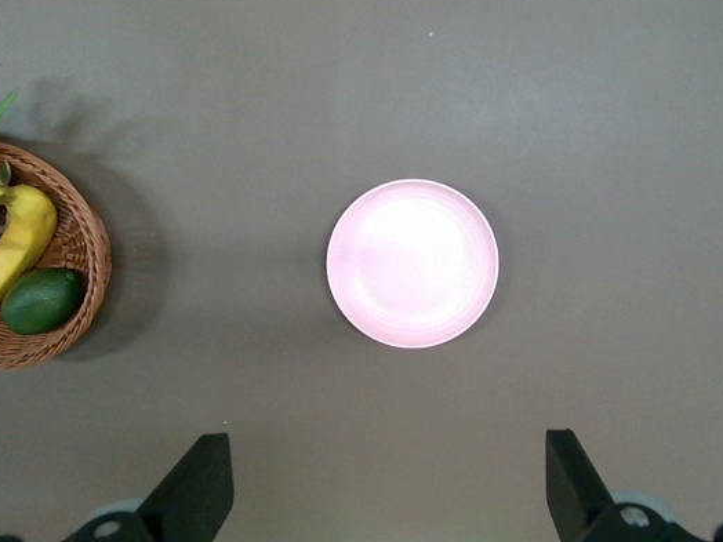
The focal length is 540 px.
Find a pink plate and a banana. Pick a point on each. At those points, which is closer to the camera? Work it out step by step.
Pink plate: pixel (413, 247), depth ≈ 62.4 cm
Banana: pixel (29, 229), depth ≈ 55.5 cm
Compare the depths: 55.5 < 62.4
Closer to the camera: banana
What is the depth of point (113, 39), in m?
0.587
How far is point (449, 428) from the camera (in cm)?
66.4
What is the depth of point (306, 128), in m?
0.607
